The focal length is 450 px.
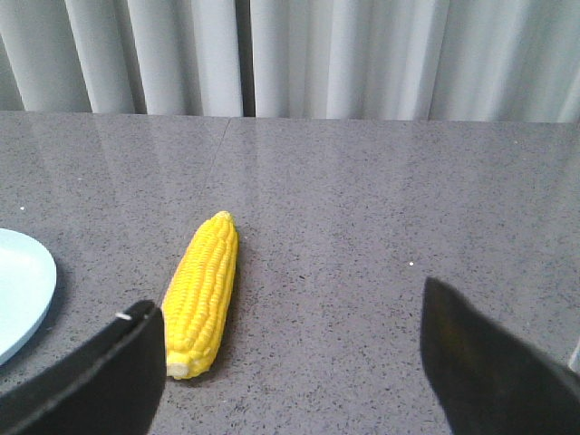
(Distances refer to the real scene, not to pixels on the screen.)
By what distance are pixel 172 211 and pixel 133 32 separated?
320 mm

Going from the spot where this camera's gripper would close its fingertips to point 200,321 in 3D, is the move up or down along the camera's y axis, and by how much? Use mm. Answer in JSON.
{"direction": "down", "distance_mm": 47}

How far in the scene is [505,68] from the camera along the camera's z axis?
649 mm

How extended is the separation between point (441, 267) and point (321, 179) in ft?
0.625

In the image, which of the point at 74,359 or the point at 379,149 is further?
the point at 379,149

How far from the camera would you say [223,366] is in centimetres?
33.4

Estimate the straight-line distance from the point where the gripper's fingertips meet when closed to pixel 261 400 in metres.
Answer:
0.222

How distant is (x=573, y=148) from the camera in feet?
2.039

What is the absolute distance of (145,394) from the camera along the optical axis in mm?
101

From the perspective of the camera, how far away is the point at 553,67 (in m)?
0.660

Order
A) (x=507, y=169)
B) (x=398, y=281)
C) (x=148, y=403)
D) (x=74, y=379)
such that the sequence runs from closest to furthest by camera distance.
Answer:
(x=74, y=379) < (x=148, y=403) < (x=398, y=281) < (x=507, y=169)

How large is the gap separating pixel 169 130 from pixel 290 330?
413 mm

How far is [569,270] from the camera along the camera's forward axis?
42.0cm

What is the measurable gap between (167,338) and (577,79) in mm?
677

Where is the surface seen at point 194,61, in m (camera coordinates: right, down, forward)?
(-0.143, -0.226, 0.694)

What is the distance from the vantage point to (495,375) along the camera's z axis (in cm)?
8.1

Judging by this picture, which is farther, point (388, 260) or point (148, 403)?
point (388, 260)

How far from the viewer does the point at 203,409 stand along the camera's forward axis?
307 millimetres

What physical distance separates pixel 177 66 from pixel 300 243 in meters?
0.401

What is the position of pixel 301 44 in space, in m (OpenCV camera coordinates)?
(0.021, -0.240, 0.663)

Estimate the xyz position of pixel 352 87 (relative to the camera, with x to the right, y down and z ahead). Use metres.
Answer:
(0.100, -0.183, 0.685)

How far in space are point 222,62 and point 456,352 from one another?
0.637 m

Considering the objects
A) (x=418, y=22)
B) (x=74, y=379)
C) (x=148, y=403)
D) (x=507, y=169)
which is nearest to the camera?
(x=74, y=379)

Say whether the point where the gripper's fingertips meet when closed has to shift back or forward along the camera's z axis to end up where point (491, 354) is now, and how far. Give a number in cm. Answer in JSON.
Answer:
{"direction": "back", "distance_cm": 3.4}

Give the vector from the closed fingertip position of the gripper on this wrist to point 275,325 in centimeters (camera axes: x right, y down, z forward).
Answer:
(-1.2, 6.5, 24.9)

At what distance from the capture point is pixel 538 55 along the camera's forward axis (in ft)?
2.155
